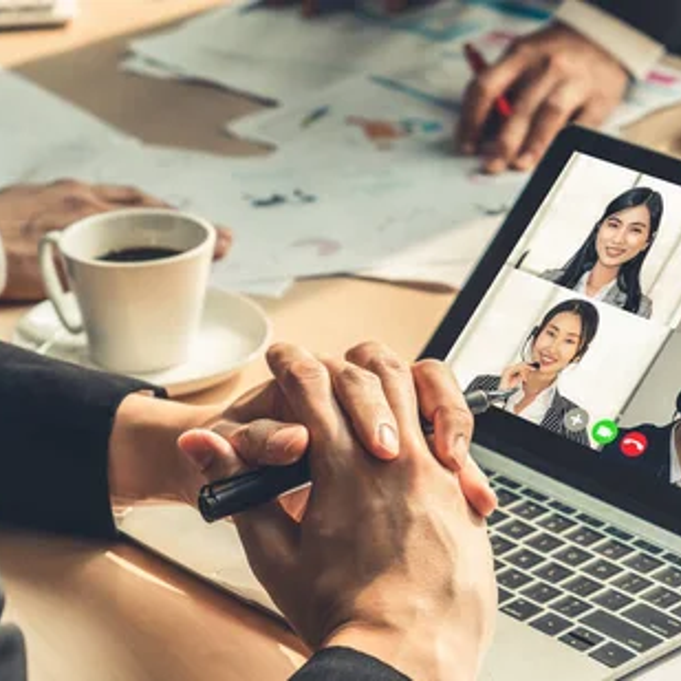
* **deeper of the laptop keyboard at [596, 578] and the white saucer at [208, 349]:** the white saucer
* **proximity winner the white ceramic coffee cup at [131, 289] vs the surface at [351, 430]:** the surface at [351, 430]
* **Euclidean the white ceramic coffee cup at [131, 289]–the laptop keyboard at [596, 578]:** 32.9 centimetres
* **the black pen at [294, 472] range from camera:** 114.1 centimetres
